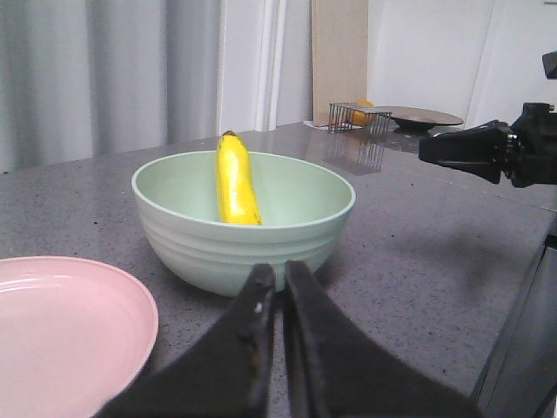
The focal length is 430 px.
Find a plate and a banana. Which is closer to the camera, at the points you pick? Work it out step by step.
Plate: pixel (61, 331), depth ≈ 30.8 cm
Banana: pixel (234, 179), depth ≈ 43.6 cm
Compare the depths: 30.8 < 43.6
Answer: plate
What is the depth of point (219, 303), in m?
0.366
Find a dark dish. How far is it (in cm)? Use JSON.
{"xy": [417, 116], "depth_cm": 121.0}
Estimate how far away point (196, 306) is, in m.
0.361
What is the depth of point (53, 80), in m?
0.651
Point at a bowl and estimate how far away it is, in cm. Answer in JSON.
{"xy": [244, 243], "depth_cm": 29.8}
